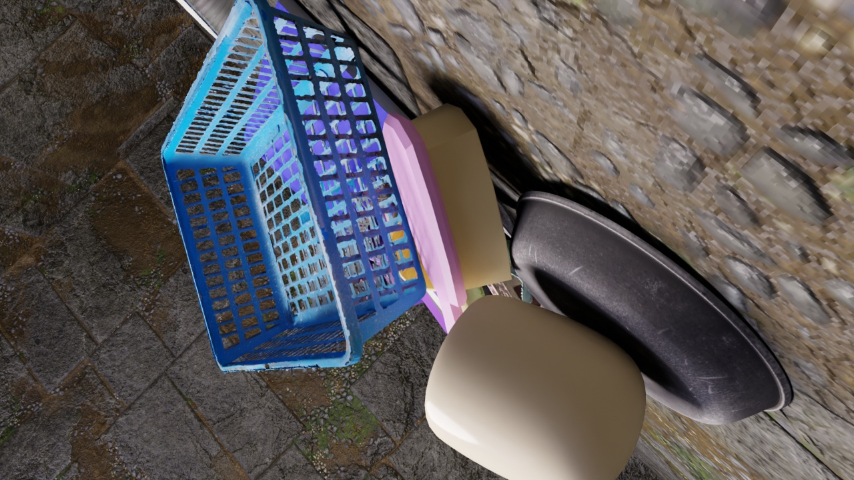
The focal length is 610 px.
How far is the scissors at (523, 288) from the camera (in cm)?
52.2
